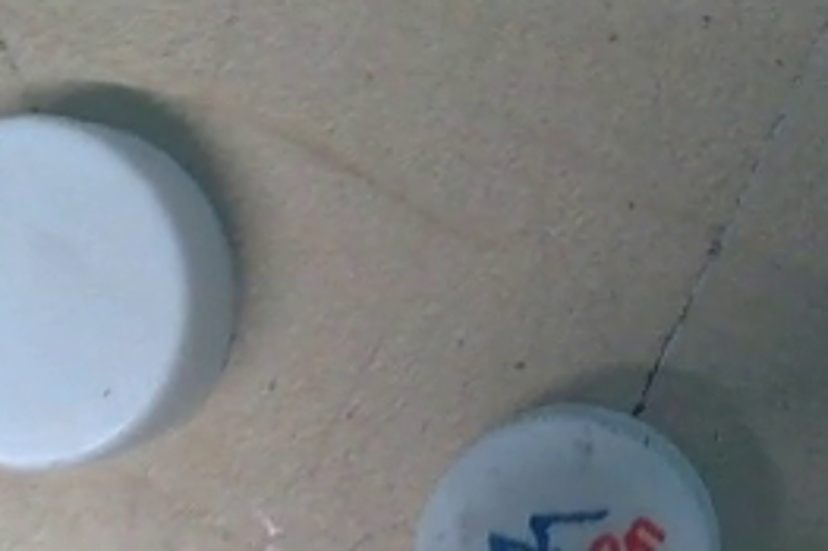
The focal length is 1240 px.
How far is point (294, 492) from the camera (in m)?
0.142
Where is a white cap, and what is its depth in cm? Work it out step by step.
Position in the image: (45, 275)
Endpoints: (48, 118), (48, 467)
Apparent size = 467 - 118 = 349 px
Actual size ≈ 3.8 cm
Distance from the camera = focal length · actual size / apparent size = 1240 · 3.8 / 349 = 13.5 cm
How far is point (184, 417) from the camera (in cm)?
14.1
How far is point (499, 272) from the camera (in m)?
0.138
